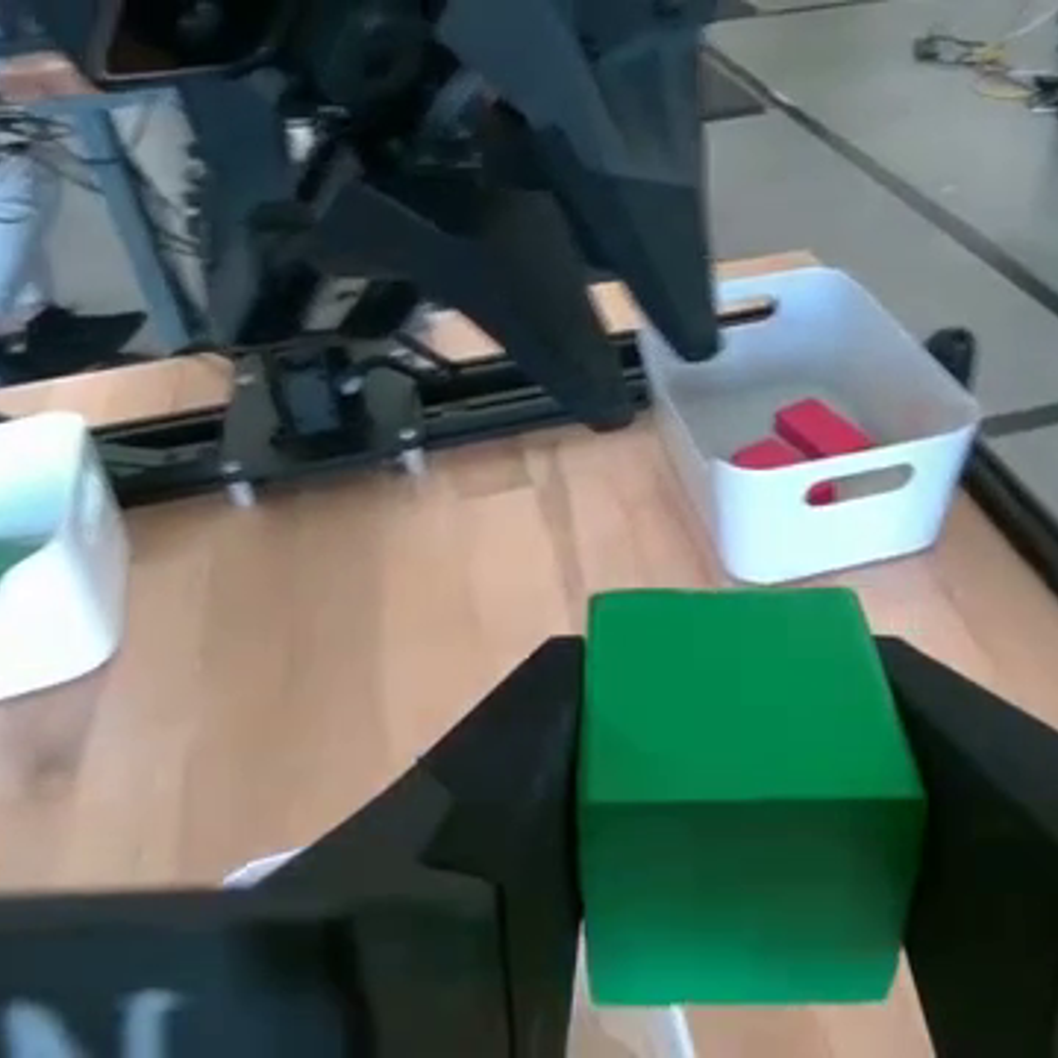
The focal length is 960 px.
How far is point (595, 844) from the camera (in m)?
0.083
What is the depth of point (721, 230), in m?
2.756
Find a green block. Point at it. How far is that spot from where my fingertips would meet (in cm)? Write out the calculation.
Where the fingertips would meet: at (738, 686), depth ≈ 10.9 cm
Green block: at (742, 706), depth ≈ 9.0 cm
Ahead = object depth - fingertip depth = 9.0 - 10.9 = -1.9 cm
Right of the fingertips ≈ -0.1 cm
Down from the fingertips ≈ -0.1 cm
Straight-line distance = √(ahead² + right² + down²) = √((-1.9)² + (-0.1)² + (-0.1)²) = 1.9 cm
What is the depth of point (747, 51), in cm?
407.9
